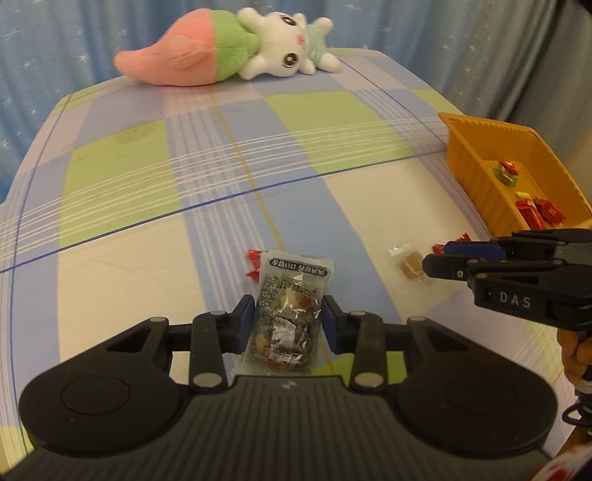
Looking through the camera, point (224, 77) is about 37.6 centimetres away.
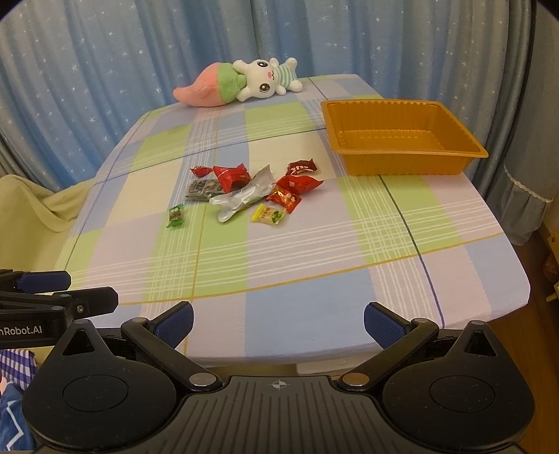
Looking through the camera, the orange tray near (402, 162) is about 36.3 centimetres away.
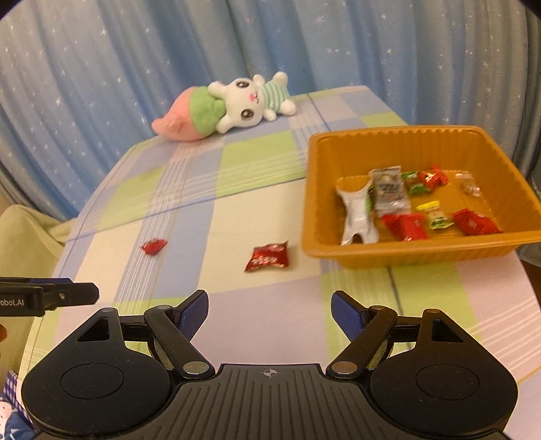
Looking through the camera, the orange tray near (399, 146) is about 30.2 centimetres away.
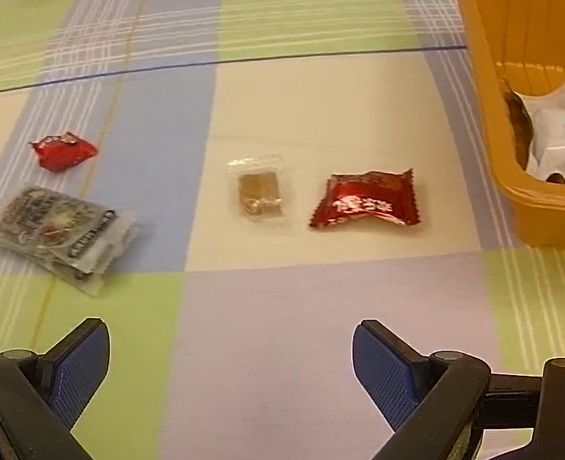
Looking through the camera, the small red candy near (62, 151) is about 30.3 centimetres away.
